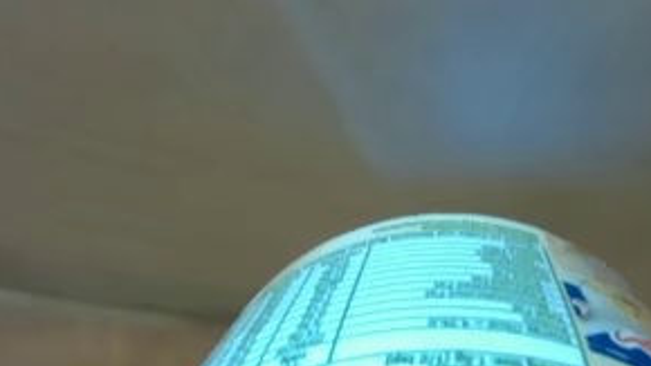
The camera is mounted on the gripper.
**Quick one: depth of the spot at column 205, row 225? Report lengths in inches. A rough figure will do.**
16 in

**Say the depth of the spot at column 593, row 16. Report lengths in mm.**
208 mm

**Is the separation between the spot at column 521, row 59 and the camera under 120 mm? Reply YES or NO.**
NO

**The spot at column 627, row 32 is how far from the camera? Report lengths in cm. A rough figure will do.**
21 cm

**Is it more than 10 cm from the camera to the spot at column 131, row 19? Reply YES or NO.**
YES

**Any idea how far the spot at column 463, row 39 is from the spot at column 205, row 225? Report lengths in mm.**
204 mm

